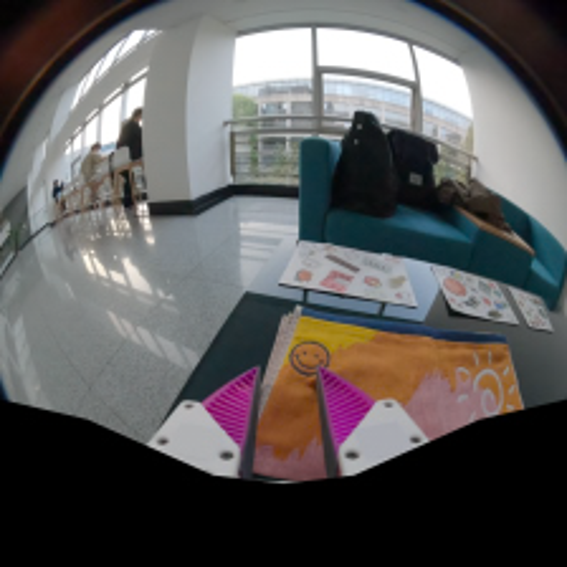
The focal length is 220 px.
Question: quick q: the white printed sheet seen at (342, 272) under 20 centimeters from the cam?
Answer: No

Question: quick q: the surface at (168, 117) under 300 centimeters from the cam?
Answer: Yes

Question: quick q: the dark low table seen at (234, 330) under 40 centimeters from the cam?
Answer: Yes

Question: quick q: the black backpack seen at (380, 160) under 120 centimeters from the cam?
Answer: Yes

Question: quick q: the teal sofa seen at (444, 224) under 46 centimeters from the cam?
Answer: No

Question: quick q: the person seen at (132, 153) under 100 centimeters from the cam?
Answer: No

